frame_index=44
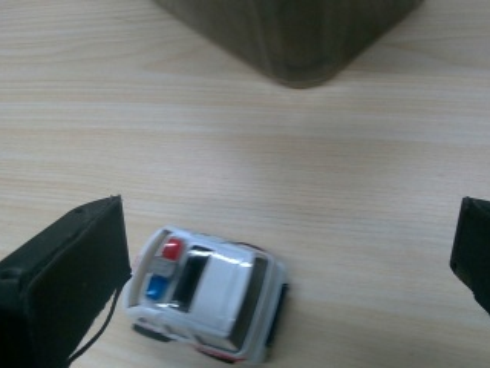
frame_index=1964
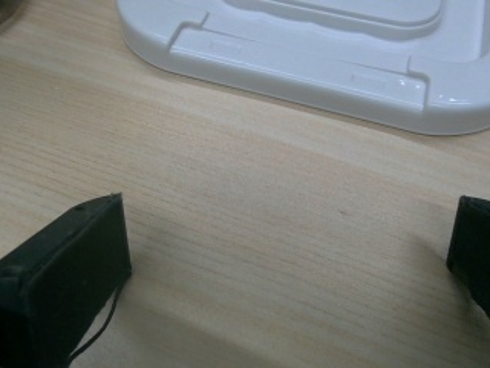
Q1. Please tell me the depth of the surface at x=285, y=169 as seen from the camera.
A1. approx. 110 millimetres

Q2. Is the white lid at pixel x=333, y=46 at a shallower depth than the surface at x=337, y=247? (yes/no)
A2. no

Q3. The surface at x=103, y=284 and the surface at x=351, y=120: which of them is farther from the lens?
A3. the surface at x=351, y=120

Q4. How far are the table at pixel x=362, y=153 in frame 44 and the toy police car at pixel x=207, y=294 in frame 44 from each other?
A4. approx. 101 millimetres

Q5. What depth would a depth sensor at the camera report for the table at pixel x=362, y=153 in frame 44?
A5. approx. 160 millimetres

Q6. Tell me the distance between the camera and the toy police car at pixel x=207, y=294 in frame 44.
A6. approx. 105 millimetres

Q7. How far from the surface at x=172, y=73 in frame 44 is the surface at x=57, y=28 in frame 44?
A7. approx. 132 millimetres

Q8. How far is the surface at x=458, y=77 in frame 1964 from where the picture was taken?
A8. approx. 111 millimetres

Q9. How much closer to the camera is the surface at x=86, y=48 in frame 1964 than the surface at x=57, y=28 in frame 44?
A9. 136 millimetres

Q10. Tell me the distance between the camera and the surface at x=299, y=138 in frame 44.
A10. approx. 172 millimetres

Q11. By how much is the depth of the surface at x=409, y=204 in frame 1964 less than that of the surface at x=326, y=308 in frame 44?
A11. 27 millimetres

